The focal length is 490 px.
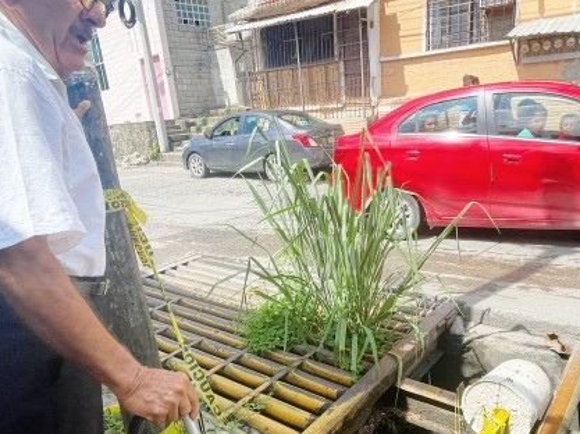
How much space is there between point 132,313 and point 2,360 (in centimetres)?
114

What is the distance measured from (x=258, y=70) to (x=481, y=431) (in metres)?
15.0

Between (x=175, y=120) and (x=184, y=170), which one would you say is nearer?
(x=184, y=170)

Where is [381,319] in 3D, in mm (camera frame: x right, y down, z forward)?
(540, 606, 2752)

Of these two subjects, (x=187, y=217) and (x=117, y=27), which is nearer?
(x=187, y=217)

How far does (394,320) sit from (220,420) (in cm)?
131

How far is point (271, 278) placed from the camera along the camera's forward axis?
2.81 m

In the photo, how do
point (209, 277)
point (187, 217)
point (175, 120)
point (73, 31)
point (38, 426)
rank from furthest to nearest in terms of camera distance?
point (175, 120)
point (187, 217)
point (209, 277)
point (73, 31)
point (38, 426)

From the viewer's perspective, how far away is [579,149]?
4094mm

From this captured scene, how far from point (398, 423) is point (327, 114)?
11655 millimetres

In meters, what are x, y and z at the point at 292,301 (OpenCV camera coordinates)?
(0.02, 0.51, 2.86)

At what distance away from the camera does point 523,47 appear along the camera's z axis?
997 centimetres

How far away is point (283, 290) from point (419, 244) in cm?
268

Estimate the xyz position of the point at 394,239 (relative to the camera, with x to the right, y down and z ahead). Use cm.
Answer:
(57, 14, 260)

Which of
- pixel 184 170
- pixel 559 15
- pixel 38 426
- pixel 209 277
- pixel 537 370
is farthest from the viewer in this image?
pixel 184 170

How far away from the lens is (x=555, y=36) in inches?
371

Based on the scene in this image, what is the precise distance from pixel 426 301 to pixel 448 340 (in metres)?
0.32

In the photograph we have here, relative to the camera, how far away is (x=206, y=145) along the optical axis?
1166 cm

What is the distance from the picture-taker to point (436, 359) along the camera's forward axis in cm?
303

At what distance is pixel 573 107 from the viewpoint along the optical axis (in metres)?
4.20

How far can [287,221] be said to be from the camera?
2.81 m

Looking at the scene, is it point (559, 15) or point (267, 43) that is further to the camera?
point (267, 43)

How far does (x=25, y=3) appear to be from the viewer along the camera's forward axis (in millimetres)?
1218
